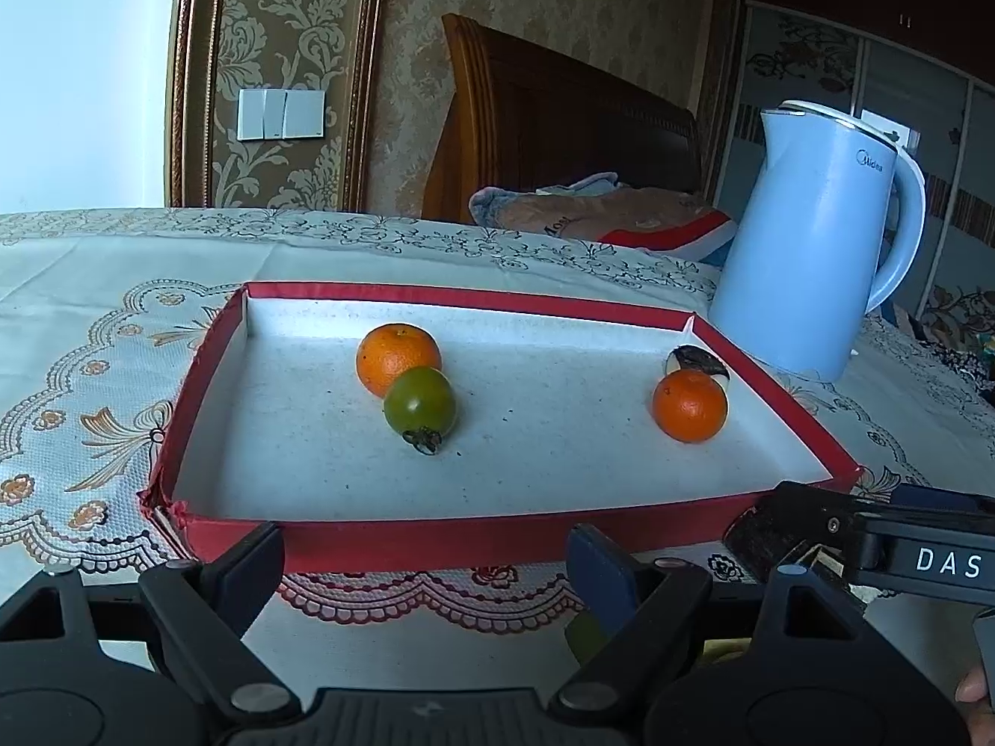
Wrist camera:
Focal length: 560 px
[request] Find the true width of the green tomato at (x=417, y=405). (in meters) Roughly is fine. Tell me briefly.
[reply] Around 0.03 m, I'd say.
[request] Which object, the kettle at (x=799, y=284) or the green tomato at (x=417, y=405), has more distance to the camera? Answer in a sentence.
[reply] That would be the kettle.
